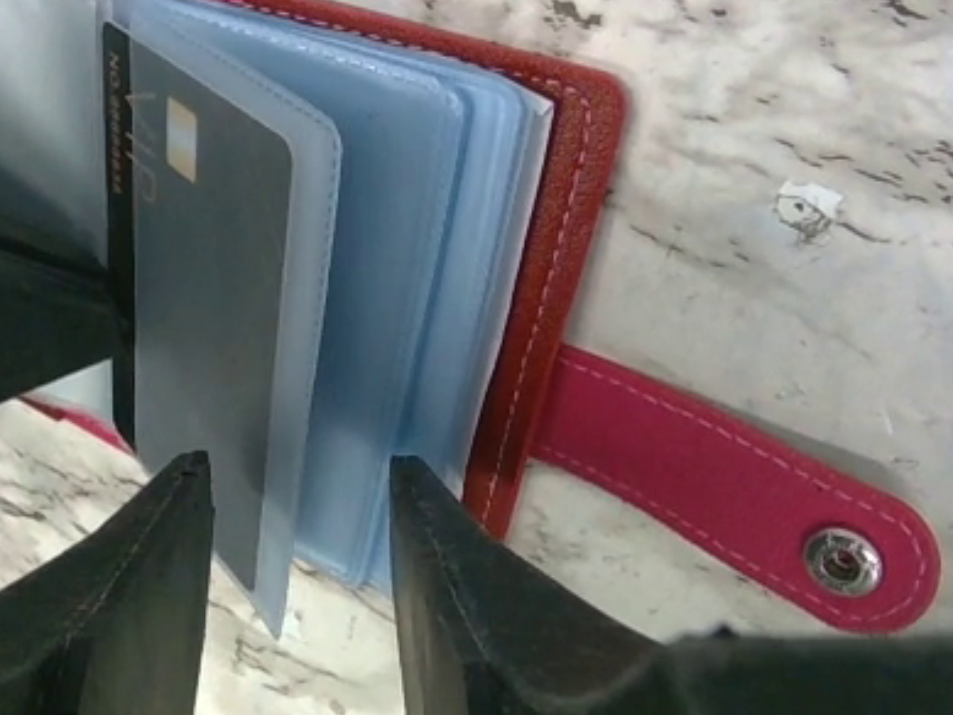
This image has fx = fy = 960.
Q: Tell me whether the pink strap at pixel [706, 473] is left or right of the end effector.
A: right
